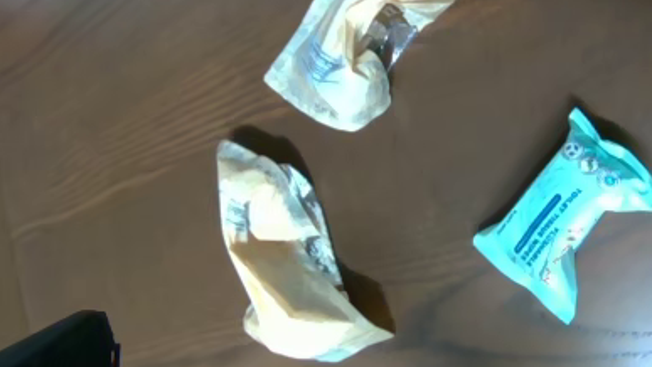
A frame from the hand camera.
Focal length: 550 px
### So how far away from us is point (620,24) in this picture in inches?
Roughly 14.1 inches.

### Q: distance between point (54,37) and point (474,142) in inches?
Roughly 21.0 inches.

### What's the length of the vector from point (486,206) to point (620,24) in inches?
Roughly 6.4 inches.

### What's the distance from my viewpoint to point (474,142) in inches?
Roughly 16.4 inches.

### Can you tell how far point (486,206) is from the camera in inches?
Roughly 16.3 inches.

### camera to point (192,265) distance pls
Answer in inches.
Roughly 22.5 inches.

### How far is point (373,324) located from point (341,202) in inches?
Roughly 4.1 inches.

